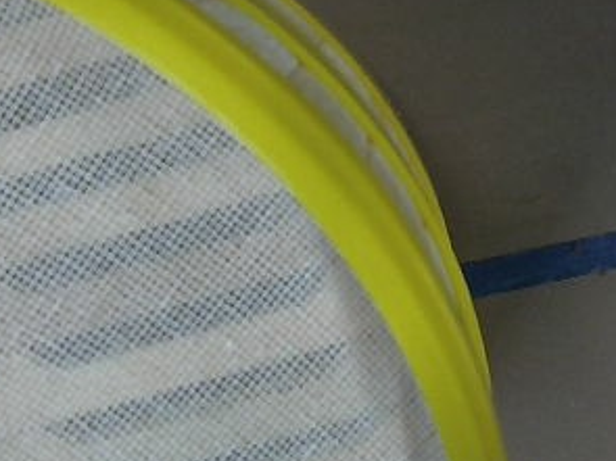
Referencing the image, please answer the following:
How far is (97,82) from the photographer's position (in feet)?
0.487

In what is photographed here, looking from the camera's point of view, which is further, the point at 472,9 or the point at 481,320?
the point at 481,320

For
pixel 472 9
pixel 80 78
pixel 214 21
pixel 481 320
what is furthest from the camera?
pixel 481 320

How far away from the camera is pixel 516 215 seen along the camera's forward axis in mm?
244

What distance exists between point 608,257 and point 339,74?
0.090m

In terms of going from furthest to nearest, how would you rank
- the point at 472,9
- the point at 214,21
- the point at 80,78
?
the point at 472,9 > the point at 80,78 > the point at 214,21

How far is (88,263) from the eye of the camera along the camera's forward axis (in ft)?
0.529

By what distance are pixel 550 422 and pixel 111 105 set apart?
0.161 m

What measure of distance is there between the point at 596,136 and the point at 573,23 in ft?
0.094

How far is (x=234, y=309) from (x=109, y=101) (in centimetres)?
3.8

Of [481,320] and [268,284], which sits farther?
[481,320]

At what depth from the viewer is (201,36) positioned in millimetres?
117

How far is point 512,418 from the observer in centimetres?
25.9

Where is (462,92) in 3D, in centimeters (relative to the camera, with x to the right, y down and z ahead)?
(3.8, -3.4, 23.7)

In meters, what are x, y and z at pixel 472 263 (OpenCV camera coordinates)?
(0.042, 0.009, 0.248)

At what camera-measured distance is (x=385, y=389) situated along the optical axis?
0.506 feet

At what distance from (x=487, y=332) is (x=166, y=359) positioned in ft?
0.373

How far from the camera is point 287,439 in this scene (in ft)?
0.533

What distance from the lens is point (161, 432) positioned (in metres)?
0.168

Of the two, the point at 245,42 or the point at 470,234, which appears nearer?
the point at 245,42

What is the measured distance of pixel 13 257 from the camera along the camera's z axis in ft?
0.532

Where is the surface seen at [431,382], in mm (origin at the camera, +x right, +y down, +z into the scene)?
(16, 20, 124)
